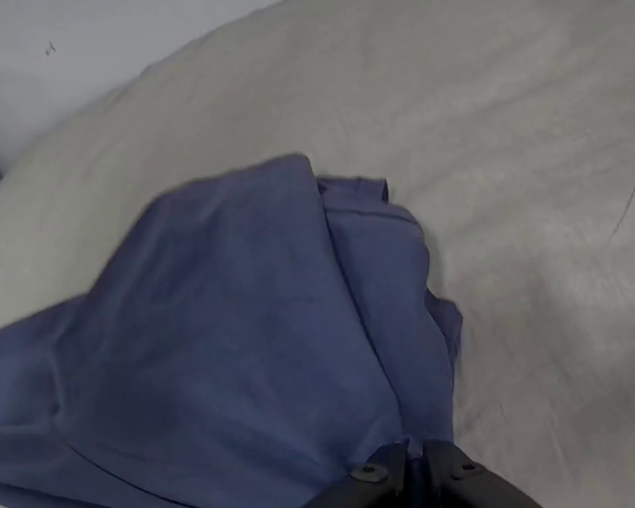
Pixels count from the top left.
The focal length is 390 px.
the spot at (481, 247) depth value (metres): 0.169
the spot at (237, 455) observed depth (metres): 0.154
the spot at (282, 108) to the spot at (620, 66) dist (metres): 0.283
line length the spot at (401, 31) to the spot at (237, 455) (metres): 0.389
